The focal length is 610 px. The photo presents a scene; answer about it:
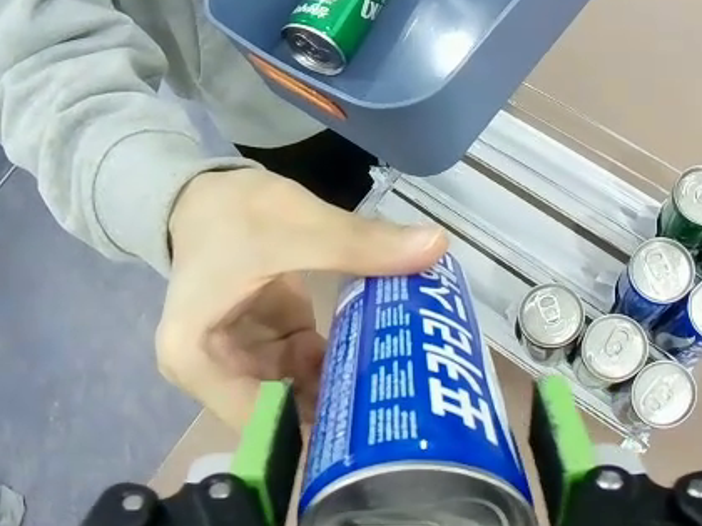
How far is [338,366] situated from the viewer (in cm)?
15.2

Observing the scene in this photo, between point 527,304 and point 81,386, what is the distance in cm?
165.7

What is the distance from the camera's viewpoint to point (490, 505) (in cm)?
10.6

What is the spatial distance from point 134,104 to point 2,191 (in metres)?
2.202

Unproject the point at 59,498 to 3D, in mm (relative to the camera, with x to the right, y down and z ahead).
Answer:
(-928, 746, 1649)

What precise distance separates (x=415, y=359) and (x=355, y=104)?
0.202 meters

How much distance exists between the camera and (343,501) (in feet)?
0.356

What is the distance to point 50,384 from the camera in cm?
177.3

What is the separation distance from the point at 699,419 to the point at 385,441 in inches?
20.18

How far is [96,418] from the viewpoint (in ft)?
5.549

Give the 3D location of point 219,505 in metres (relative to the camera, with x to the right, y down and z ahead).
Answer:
(-0.024, 0.043, 0.101)

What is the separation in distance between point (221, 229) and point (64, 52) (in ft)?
0.739

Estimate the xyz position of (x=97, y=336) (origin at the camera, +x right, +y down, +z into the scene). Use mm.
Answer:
(-797, 238, 1775)

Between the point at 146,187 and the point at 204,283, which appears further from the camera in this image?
the point at 146,187

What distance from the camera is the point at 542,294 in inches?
17.98

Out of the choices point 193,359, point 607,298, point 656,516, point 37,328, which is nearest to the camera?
point 656,516

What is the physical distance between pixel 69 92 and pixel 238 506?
291 millimetres

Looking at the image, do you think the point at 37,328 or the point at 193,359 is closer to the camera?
the point at 193,359

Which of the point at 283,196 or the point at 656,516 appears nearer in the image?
the point at 656,516

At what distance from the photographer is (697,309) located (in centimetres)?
39.6

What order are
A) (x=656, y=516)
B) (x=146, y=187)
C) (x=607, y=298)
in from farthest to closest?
(x=607, y=298) → (x=146, y=187) → (x=656, y=516)

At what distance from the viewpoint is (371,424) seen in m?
0.118

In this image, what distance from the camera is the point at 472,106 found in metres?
0.332
